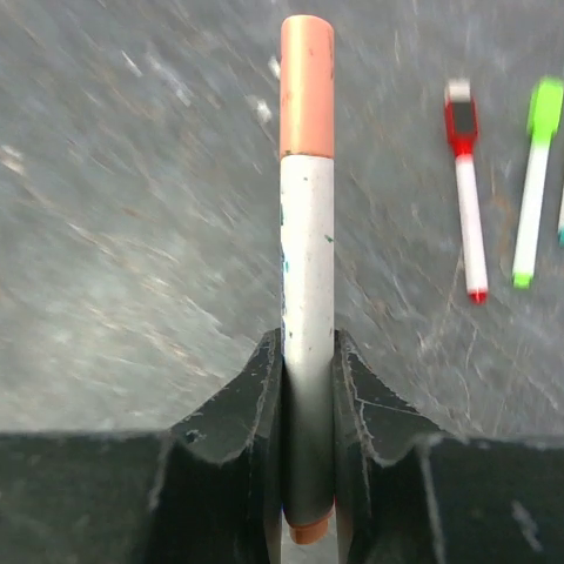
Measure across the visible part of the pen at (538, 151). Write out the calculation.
True span ≈ 11.1 cm
Endpoints: (517, 287), (550, 77)
Apparent span = √((550 - 517)² + (287 - 77)²) = 213 px
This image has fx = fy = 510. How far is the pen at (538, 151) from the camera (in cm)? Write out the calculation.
Depth = focal length · true span / apparent span = 510 · 11.1 / 213 = 26.6 cm
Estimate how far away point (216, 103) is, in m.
0.26
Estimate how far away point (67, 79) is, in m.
0.26
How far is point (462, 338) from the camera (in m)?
0.24
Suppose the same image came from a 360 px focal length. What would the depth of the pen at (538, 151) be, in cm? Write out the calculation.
Depth = focal length · true span / apparent span = 360 · 11.1 / 213 = 18.8 cm
